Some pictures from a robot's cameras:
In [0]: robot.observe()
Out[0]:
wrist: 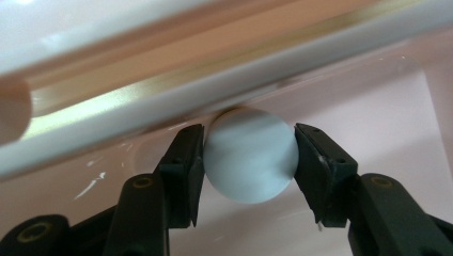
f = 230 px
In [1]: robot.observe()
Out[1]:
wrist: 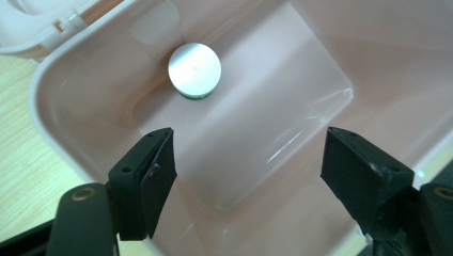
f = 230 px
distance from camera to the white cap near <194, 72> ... 18 cm
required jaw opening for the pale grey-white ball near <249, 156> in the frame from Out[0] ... 4 cm
